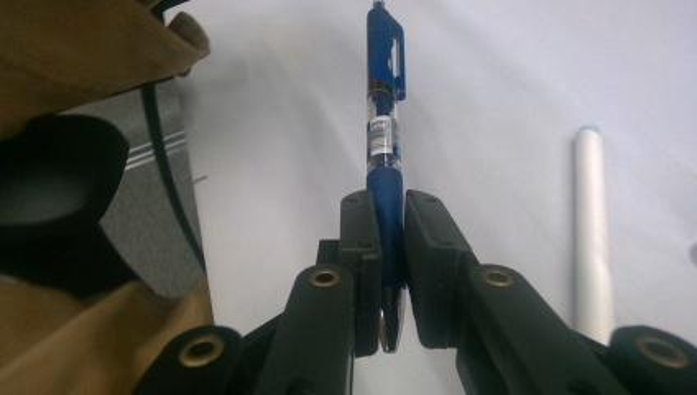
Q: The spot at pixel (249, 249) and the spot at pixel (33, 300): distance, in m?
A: I get 0.143 m.
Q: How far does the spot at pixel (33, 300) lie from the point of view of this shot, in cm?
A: The depth is 21.1 cm.
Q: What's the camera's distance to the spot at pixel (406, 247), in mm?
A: 89 mm or so.
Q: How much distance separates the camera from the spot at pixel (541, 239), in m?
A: The spot at pixel (541, 239) sits about 0.171 m away.
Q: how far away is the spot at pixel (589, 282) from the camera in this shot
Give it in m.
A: Approximately 0.148 m.
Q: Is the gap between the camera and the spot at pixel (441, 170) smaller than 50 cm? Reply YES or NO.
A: YES.
